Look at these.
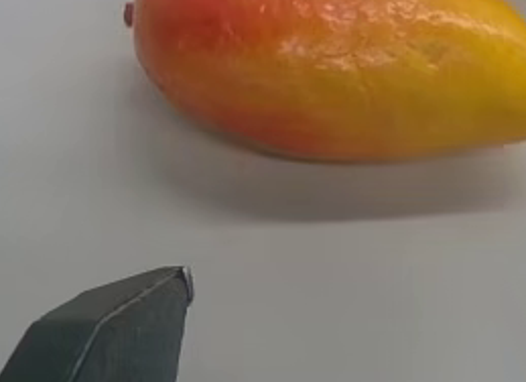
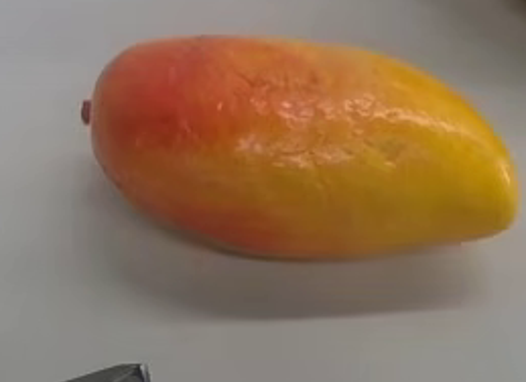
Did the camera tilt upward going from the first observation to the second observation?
yes
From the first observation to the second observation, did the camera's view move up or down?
up
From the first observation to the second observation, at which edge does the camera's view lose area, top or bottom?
bottom
